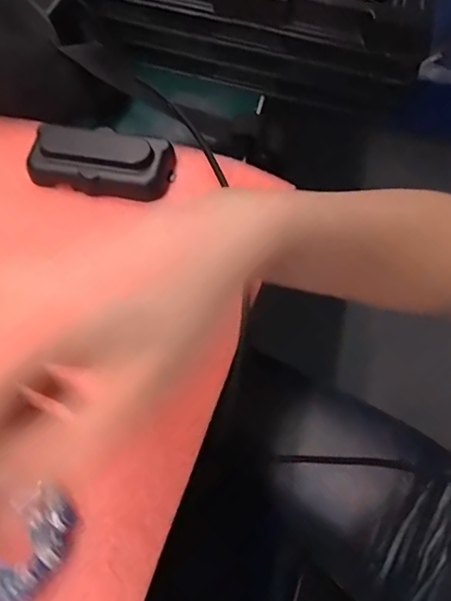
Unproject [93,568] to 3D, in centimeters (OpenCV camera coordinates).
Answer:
(-7.0, 13.9, 27.2)

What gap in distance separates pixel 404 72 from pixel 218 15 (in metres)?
0.152

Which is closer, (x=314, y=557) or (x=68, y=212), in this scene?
(x=68, y=212)

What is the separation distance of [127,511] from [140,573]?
0.102 ft

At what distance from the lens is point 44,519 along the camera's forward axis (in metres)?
0.271

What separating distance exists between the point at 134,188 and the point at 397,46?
0.724 feet

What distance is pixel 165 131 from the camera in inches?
16.32

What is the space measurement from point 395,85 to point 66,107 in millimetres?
265

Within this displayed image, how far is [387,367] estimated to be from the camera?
36.34 inches

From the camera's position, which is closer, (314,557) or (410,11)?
(410,11)

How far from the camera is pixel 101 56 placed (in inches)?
13.92

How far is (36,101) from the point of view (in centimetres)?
38.4

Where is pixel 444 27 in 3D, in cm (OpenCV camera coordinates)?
(48.6, -61.3, 105.5)

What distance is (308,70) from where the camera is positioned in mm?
391

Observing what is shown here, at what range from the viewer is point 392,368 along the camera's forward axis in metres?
0.919

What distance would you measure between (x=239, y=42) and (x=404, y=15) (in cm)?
12.6

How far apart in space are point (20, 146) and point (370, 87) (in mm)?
288

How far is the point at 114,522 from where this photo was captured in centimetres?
28.1

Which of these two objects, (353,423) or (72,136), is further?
(353,423)

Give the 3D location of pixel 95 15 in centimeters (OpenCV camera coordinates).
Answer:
(-11.0, -24.3, 39.1)

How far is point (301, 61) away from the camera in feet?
1.266
